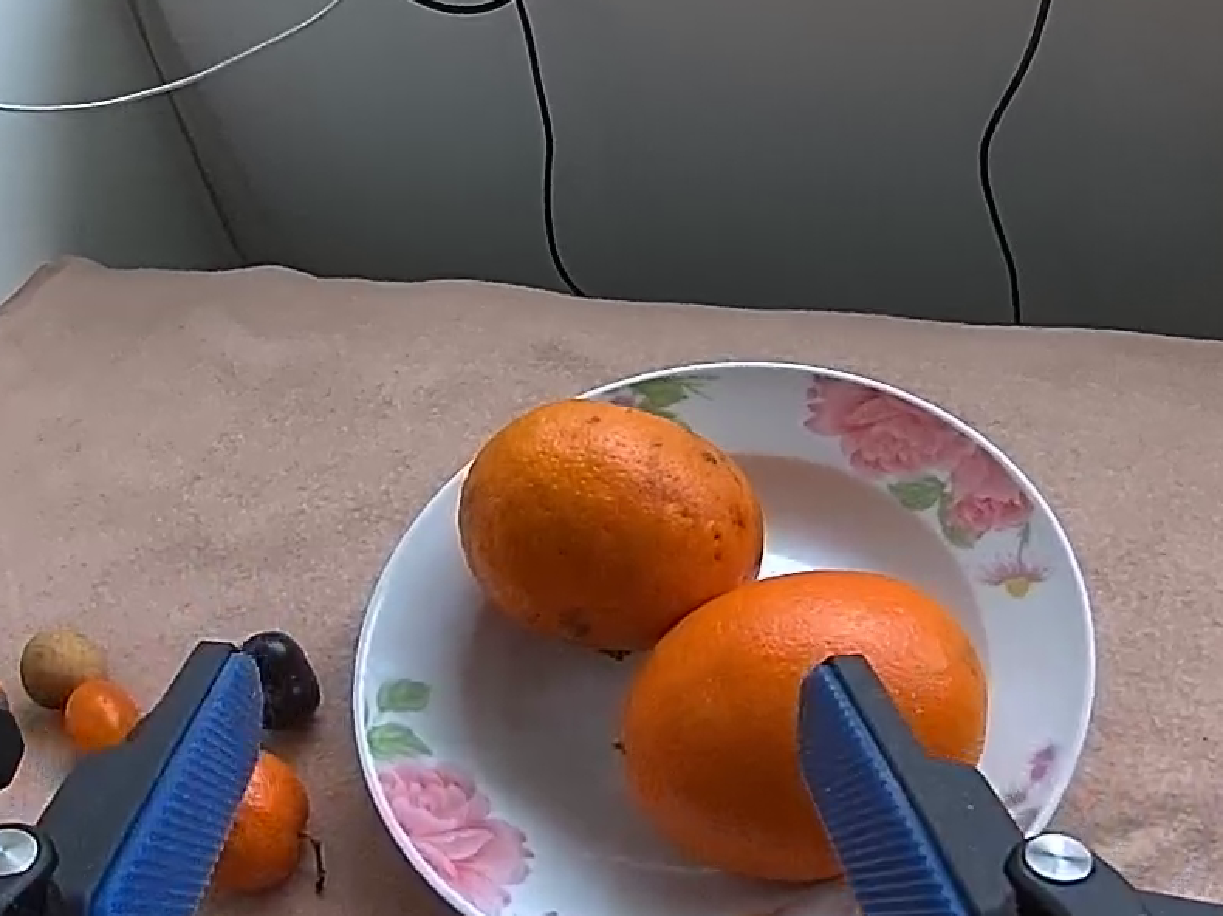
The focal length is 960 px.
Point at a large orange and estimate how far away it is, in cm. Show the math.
Location: (596, 520)
Opposite edges: (463, 485), (756, 568)
Size in pixels = sqrt((756 - 463)**2 + (568 - 485)**2) = 305 px
Real size ~ 6.9 cm
Depth = focal length * real size / size in pixels = 960 * 6.9 / 305 = 21.7 cm
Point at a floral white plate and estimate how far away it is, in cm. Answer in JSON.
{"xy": [494, 771], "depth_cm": 21.7}
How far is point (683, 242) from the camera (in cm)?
49.1
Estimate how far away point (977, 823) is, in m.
0.08
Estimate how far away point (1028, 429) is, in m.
0.27
